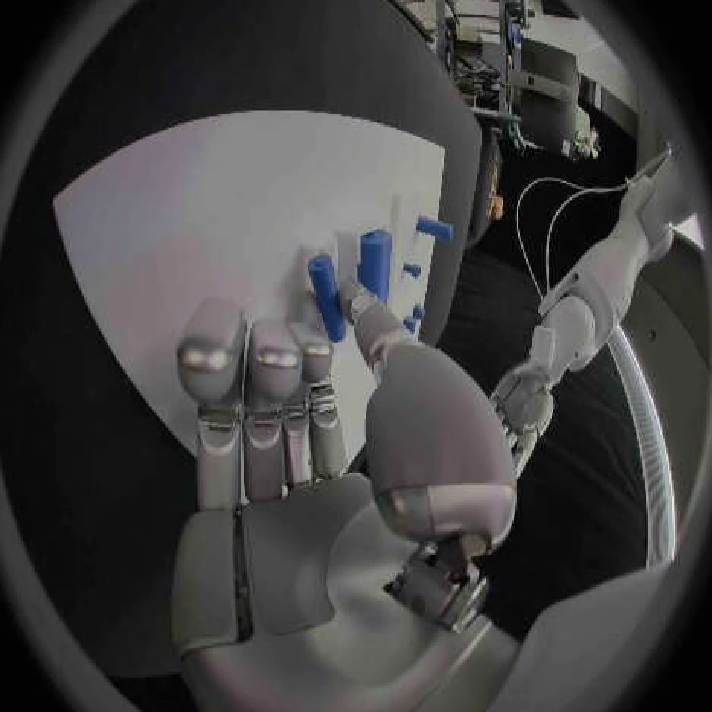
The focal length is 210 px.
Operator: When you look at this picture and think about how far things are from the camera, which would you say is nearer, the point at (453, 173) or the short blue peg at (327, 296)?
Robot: the short blue peg at (327, 296)
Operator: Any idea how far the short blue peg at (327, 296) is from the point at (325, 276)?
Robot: 1.3 centimetres
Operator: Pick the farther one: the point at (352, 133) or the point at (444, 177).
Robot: the point at (444, 177)
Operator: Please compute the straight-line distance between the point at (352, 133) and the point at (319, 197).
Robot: 4.8 centimetres
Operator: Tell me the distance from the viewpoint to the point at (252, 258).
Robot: 9.4 centimetres
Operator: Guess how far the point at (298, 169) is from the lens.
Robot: 9.3 centimetres
